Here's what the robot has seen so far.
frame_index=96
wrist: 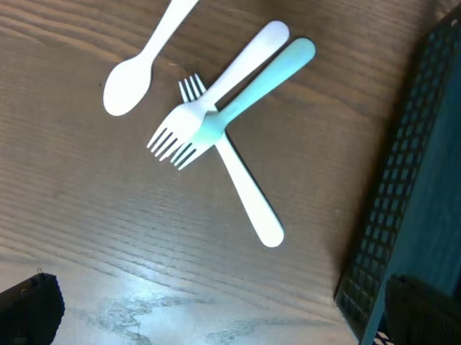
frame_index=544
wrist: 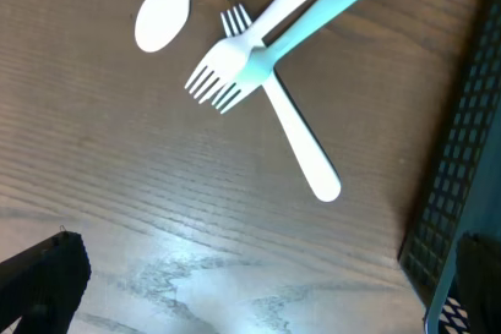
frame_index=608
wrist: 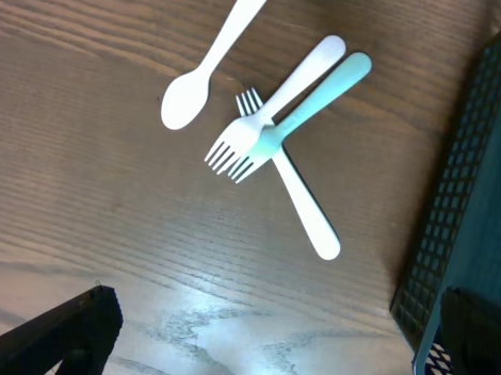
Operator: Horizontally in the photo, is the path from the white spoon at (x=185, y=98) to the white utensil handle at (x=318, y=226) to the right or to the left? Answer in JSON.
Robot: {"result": "right"}
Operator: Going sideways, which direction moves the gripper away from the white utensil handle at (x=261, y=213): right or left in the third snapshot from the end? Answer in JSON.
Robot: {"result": "left"}
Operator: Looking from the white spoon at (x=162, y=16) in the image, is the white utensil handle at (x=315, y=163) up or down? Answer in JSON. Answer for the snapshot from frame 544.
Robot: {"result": "down"}
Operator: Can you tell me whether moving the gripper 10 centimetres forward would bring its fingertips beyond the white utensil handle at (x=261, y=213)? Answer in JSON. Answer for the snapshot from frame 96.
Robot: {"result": false}
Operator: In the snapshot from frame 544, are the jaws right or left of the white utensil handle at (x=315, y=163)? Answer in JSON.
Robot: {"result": "left"}
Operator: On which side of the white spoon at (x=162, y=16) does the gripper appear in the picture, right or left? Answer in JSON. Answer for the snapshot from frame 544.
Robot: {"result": "right"}
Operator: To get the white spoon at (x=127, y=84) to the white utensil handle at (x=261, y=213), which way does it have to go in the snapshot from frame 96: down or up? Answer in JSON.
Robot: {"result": "down"}
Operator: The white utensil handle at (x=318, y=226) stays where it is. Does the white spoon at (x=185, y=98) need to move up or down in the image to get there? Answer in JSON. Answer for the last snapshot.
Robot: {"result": "down"}
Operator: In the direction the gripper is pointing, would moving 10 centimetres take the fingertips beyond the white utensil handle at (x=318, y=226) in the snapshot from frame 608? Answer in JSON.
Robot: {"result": false}
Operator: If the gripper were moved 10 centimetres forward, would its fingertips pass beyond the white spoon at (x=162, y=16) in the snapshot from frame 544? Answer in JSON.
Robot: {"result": false}
